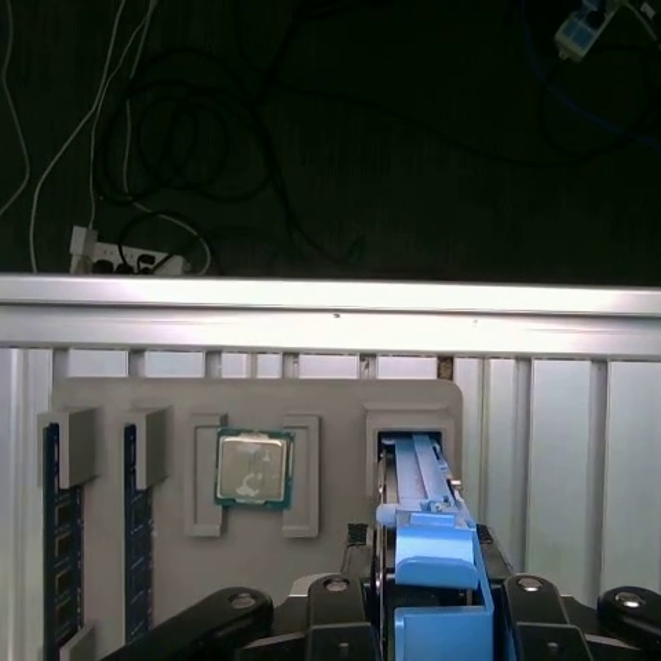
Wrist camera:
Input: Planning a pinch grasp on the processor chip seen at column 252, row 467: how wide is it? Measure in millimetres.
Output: 36
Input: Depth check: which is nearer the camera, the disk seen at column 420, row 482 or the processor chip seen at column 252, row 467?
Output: disk
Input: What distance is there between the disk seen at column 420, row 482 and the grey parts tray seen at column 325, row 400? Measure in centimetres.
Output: 10.2
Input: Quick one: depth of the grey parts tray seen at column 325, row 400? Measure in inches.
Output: 10.7
